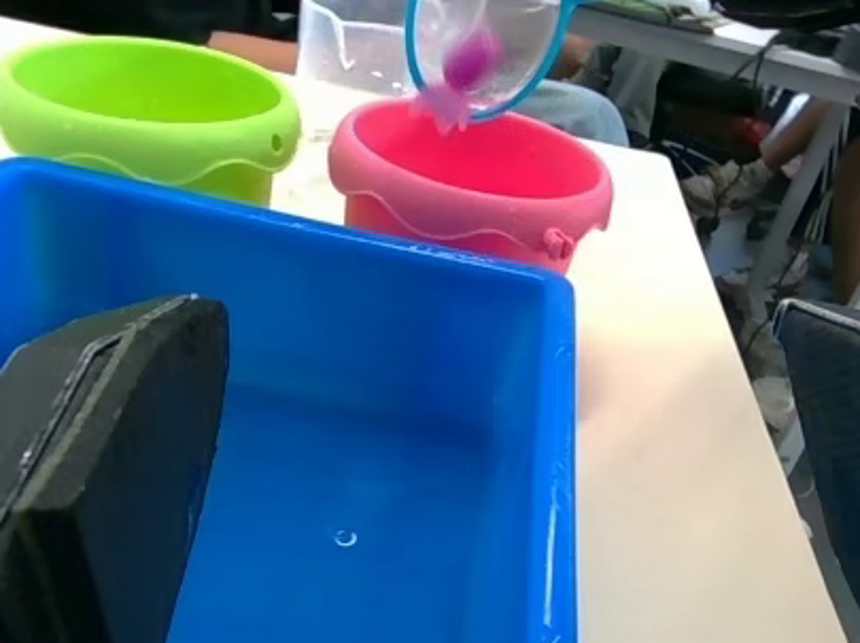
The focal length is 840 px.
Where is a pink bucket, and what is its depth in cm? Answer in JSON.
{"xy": [527, 172], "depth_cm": 35.4}
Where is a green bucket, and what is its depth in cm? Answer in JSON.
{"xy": [79, 81], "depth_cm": 35.1}
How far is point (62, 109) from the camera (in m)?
0.278
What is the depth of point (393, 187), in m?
0.292
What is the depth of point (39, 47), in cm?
33.3
